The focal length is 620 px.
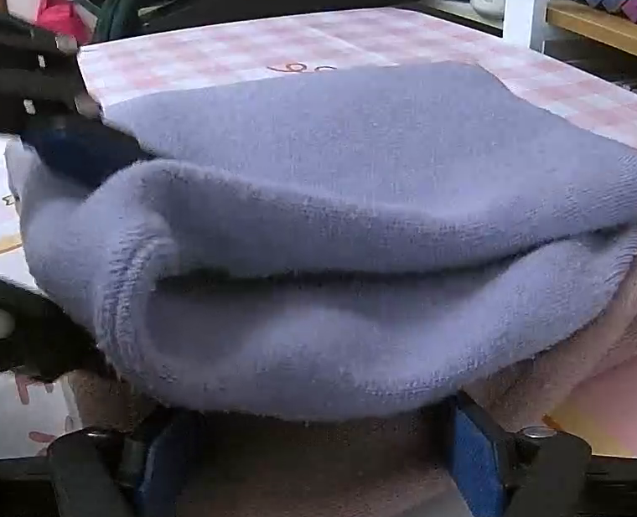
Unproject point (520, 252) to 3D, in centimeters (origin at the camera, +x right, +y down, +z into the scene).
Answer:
(5.5, -0.2, 16.5)

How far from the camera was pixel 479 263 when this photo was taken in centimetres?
15.9

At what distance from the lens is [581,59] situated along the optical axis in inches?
22.10

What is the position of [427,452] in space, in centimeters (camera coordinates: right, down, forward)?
(2.6, 4.6, 14.3)

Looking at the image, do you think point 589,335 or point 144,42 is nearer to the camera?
point 589,335

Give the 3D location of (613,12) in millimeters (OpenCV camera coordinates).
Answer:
(299, -248, 549)

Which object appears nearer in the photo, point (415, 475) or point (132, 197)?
point (132, 197)

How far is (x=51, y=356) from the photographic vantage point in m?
0.13

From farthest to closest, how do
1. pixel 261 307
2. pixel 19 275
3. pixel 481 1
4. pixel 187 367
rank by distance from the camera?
pixel 481 1
pixel 19 275
pixel 261 307
pixel 187 367

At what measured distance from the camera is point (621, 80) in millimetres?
527

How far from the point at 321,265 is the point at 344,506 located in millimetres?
54

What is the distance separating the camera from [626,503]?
80 mm

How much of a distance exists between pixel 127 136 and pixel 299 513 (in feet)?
0.35

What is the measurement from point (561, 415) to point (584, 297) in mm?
46

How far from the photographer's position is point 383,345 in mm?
133

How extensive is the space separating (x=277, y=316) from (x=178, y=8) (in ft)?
1.95

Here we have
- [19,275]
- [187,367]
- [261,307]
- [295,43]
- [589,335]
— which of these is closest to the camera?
[187,367]

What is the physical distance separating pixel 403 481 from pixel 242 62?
42.8 cm

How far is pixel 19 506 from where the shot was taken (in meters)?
0.08

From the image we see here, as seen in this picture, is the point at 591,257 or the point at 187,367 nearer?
the point at 187,367

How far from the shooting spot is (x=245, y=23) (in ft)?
2.04

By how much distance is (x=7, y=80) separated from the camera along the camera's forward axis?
0.15 meters

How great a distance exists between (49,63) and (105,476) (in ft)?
0.45
